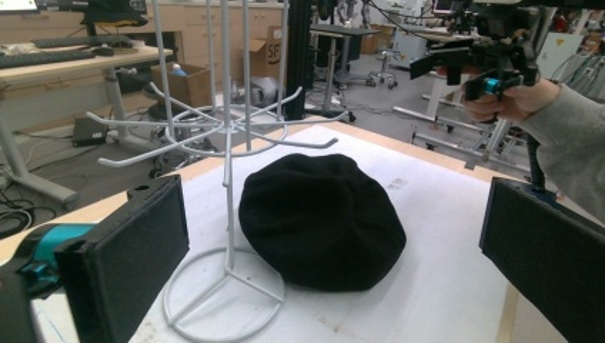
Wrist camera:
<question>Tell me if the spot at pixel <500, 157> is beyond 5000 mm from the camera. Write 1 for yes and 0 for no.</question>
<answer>0</answer>
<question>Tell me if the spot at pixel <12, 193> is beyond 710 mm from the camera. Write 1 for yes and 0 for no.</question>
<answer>1</answer>
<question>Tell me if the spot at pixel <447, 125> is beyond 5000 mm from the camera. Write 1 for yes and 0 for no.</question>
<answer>0</answer>
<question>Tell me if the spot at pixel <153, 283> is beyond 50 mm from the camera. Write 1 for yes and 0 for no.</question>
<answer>1</answer>
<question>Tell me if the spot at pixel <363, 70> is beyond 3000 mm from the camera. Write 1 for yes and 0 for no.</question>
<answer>1</answer>
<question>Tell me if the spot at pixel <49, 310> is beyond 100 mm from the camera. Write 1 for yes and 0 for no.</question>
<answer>1</answer>
